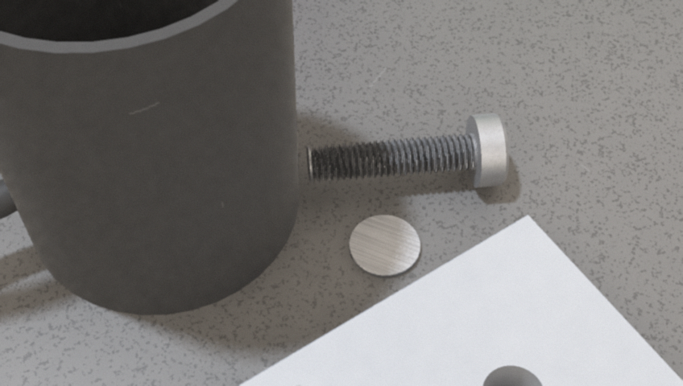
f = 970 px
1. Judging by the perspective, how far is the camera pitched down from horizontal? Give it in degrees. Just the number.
55
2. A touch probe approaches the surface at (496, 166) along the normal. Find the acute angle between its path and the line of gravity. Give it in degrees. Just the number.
63
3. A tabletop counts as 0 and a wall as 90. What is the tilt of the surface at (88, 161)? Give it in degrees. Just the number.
90
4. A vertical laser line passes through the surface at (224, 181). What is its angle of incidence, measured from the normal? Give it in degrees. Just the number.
90
